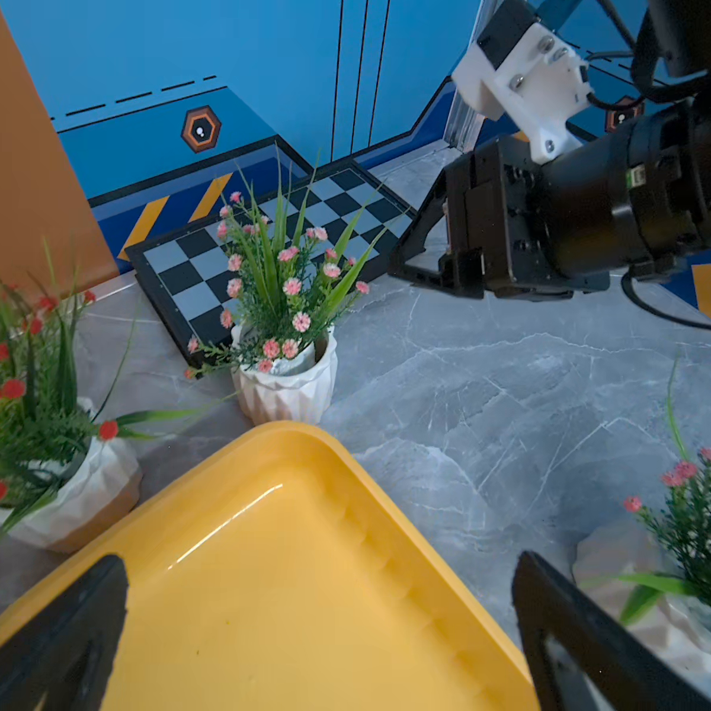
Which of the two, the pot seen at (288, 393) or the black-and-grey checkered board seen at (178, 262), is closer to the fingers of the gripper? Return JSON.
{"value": "pot"}
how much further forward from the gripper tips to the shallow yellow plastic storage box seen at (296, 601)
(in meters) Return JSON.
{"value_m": 0.116}
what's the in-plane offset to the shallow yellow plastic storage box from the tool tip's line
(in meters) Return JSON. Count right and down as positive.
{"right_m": -0.018, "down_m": 0.192}
